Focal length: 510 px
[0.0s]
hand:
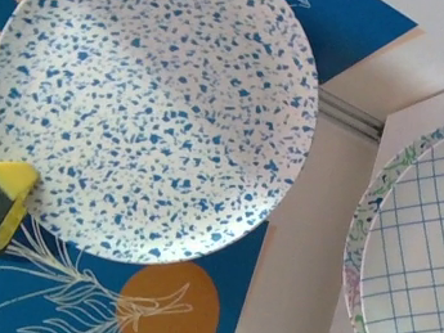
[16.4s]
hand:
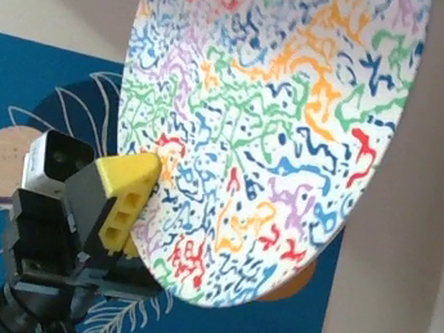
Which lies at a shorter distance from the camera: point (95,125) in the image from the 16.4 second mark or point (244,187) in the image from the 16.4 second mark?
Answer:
point (244,187) in the image from the 16.4 second mark
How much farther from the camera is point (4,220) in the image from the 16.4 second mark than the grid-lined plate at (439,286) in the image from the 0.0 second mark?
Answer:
0.290 m
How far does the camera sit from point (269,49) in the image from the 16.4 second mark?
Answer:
0.235 m
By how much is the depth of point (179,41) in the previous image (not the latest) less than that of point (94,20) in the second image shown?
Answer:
0.242 m
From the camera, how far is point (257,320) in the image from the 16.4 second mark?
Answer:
0.684 m
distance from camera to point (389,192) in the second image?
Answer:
0.707 m
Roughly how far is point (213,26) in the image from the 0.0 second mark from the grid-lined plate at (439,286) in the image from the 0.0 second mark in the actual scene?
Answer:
0.263 m
